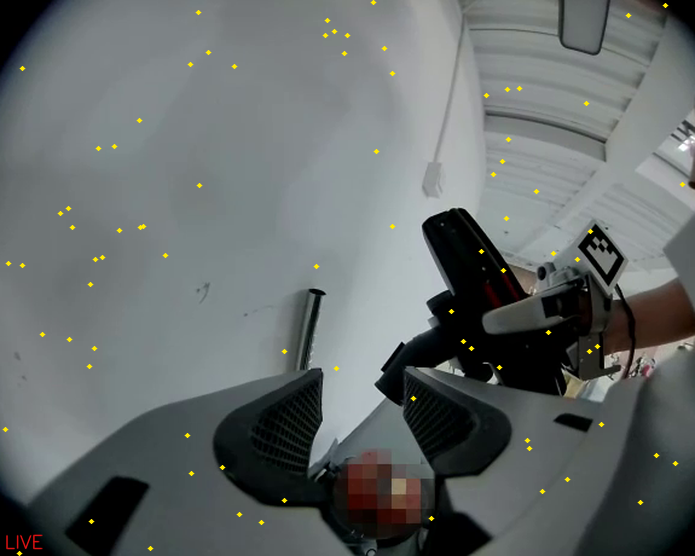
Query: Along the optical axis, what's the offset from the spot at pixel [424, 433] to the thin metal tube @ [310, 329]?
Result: Approximately 241 mm.
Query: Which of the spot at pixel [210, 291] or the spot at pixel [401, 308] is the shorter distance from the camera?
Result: The spot at pixel [210, 291].
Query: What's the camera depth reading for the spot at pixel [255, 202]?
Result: Approximately 192 mm.
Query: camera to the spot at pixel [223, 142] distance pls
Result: Approximately 139 mm.
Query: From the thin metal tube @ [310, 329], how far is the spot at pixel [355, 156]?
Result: Approximately 307 mm.
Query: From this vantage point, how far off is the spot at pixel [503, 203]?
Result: Approximately 2413 mm.
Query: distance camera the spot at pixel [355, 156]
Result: Approximately 276 mm.
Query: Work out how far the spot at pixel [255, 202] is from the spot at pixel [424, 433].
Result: Approximately 249 mm.
